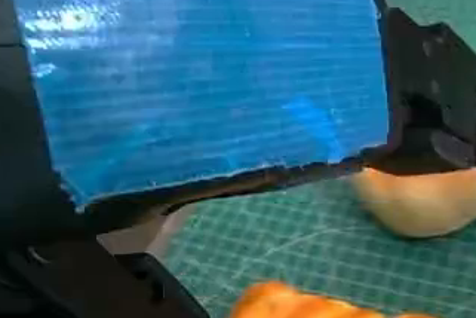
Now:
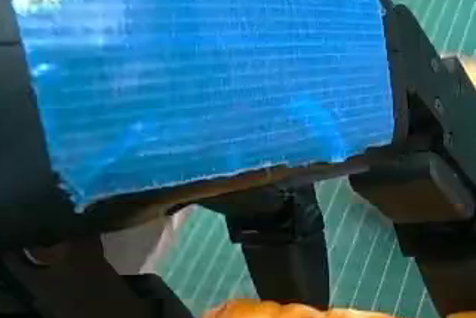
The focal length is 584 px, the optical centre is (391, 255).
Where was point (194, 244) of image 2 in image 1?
[209, 221]
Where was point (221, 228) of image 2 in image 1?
[233, 210]
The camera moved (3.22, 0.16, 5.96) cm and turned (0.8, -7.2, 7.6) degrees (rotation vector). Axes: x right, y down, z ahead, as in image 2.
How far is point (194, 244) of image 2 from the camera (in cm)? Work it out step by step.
Same point in image 1: (209, 221)
Lens distortion: small
With the camera's turn undone = (209, 221) rotated by (-0.8, 7.2, -7.6) degrees = (284, 249)
Shift in x = 284 - 194 = 90 px
Pixels from centre = 284 - 391 = -107 px
Depth = (focal length * move right - pixels from centre * move ahead) / shift = (584 * 3.22 - (-107) * 5.96) / 90 = (1880.48 - (-637.72)) / 90 = 2518.2 / 90 = 28.0 cm
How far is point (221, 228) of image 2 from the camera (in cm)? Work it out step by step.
Same point in image 1: (233, 210)
Lens distortion: small
With the camera's turn undone = (233, 210) rotated by (-0.8, 7.2, -7.6) degrees = (306, 235)
Shift in x = 306 - 221 = 85 px
Pixels from centre = 306 - 391 = -85 px
Depth = (focal length * move right - pixels from centre * move ahead) / shift = (584 * 3.22 - (-85) * 5.96) / 85 = (1880.48 - (-506.6)) / 85 = 2387.08 / 85 = 28.1 cm
